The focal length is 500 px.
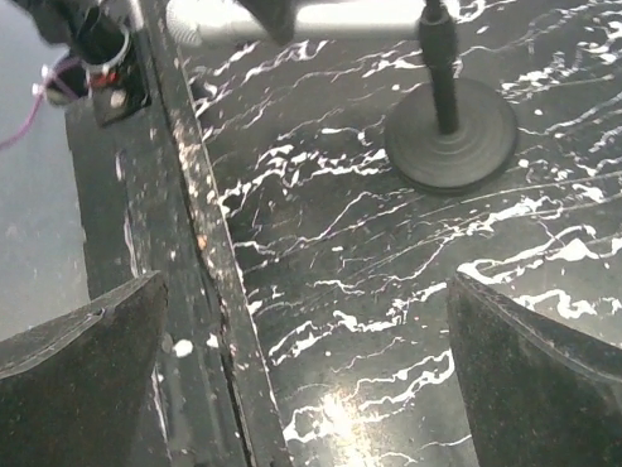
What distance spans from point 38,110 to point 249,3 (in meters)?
0.388

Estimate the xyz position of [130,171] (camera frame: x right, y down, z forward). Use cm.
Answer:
(-19.3, -6.7, 52.6)

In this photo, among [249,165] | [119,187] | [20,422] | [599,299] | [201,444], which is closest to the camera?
[20,422]

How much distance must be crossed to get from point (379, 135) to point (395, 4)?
130 millimetres

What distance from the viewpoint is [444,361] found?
36.4 cm

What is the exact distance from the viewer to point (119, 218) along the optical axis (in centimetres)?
50.5

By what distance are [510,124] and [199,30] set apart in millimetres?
268

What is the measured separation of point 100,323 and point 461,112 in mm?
377

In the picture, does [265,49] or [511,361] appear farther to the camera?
[265,49]

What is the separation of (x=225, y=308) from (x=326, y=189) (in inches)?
5.44

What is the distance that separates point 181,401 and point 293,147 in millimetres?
248

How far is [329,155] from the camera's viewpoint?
455mm

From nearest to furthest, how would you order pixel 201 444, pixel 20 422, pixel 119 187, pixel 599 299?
pixel 20 422 < pixel 599 299 < pixel 201 444 < pixel 119 187

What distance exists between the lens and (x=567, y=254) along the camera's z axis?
1.193 feet

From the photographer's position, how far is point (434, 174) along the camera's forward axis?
40.2cm

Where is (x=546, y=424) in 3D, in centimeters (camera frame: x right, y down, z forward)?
(4.2, 3.4, 8.8)

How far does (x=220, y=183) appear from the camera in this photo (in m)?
0.482

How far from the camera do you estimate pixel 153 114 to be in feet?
1.793

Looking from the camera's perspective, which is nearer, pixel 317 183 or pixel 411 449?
pixel 411 449

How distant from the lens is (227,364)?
0.421 meters

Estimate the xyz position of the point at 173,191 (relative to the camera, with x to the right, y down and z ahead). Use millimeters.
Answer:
(-140, -43, 501)

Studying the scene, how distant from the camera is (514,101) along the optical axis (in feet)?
1.369

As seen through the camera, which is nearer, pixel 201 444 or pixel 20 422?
pixel 20 422
